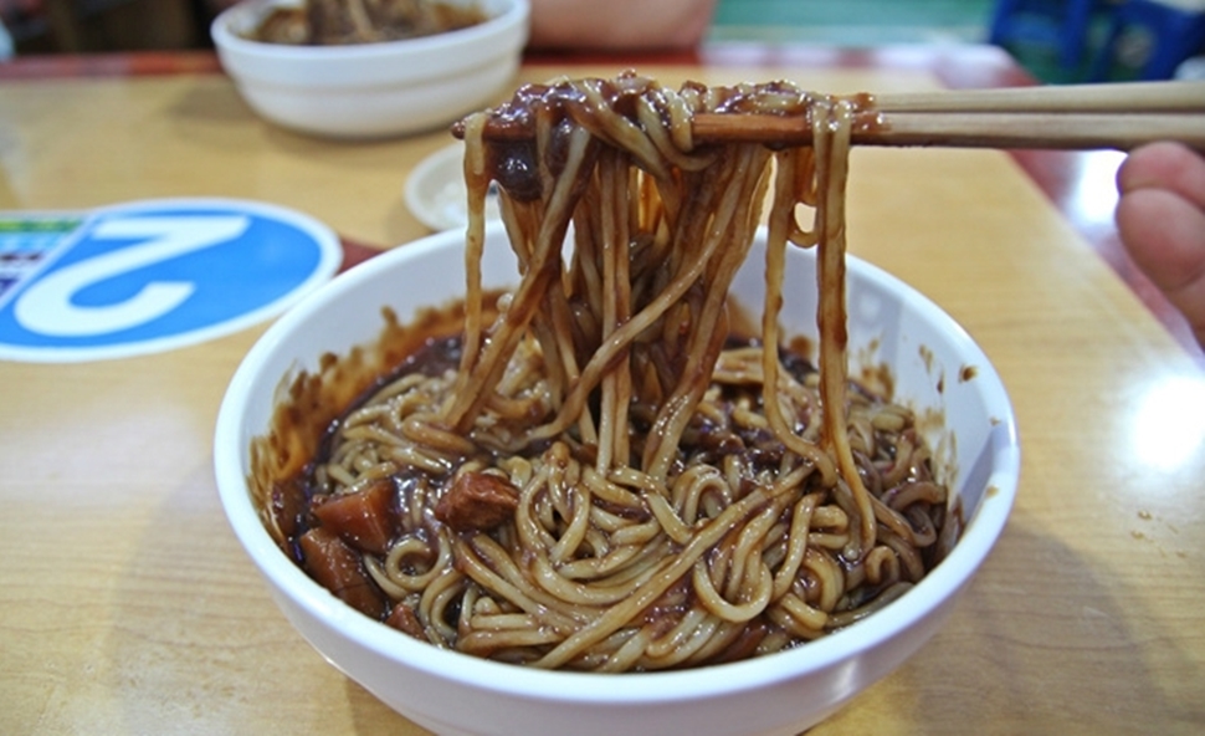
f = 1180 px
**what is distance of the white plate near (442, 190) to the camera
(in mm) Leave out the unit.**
504

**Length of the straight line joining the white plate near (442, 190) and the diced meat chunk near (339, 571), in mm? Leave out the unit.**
255

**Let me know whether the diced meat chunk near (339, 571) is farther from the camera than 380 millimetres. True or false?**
False

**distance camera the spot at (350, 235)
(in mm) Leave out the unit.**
475

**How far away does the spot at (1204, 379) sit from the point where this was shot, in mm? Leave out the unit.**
372

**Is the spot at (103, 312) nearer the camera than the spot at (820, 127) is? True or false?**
False

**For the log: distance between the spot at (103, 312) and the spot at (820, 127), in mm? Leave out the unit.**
286

